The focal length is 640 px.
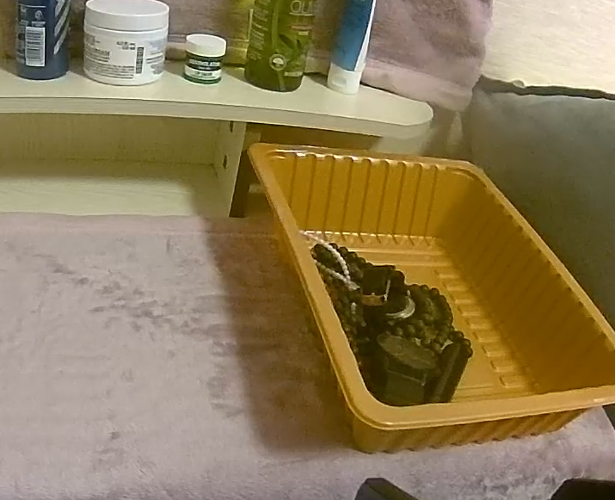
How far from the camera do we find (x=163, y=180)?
1.768ft

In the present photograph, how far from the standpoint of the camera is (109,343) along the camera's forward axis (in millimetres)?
358

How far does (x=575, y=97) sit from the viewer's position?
1.679 ft

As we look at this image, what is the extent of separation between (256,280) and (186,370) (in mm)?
104

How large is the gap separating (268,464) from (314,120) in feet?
0.86

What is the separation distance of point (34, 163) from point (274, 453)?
346 millimetres

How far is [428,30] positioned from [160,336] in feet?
1.18

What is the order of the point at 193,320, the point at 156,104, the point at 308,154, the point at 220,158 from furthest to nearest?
the point at 220,158 > the point at 308,154 > the point at 156,104 > the point at 193,320

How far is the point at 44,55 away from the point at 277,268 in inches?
9.01

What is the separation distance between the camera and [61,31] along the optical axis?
0.42m

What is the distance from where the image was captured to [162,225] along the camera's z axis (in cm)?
47.3

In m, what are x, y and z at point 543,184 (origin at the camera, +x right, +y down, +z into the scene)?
(0.194, -0.056, 0.498)

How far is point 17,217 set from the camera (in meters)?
0.44

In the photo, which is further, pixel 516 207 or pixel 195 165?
pixel 195 165

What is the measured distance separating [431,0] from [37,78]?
33.2 centimetres

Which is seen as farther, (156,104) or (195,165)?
(195,165)

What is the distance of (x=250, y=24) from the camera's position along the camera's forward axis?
479 millimetres

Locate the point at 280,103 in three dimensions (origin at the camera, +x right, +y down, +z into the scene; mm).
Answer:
(-17, -110, 476)

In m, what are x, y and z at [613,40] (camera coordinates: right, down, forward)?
(0.359, -0.240, 0.645)

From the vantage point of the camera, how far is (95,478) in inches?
11.08

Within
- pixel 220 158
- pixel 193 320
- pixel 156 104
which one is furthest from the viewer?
pixel 220 158

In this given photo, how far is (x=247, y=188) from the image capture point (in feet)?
1.65

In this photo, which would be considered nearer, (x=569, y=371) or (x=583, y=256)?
(x=569, y=371)
